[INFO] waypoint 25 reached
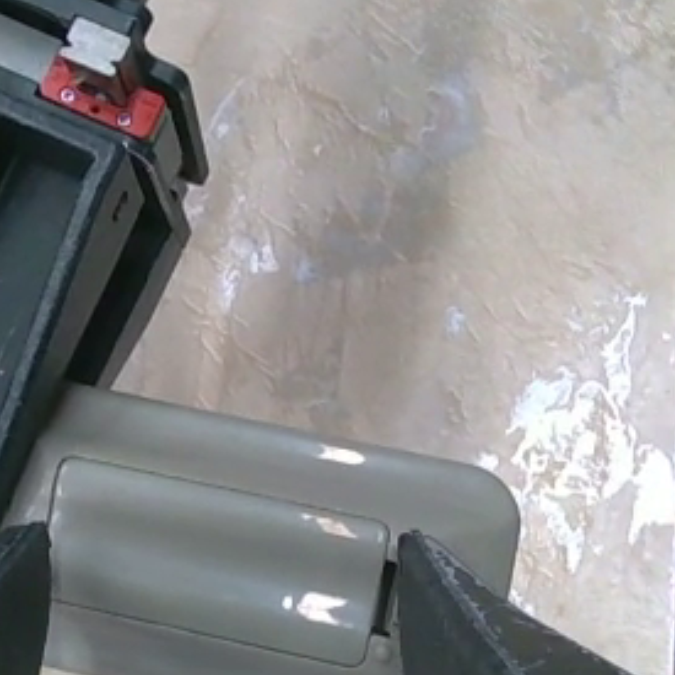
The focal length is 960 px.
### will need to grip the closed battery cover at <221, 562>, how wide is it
About 0.022 m

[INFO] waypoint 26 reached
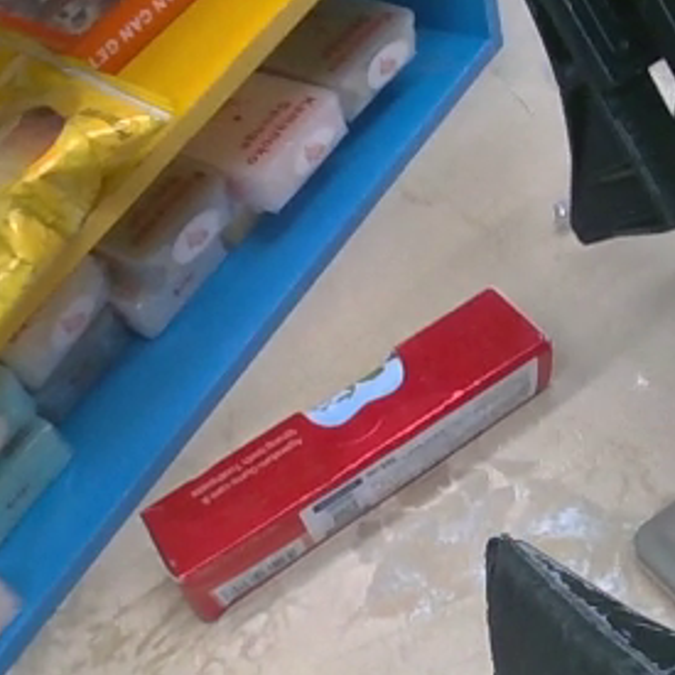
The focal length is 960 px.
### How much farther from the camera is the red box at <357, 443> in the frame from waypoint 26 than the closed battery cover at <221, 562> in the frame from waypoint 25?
0.245 m

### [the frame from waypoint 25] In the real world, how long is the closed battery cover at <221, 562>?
About 0.053 m

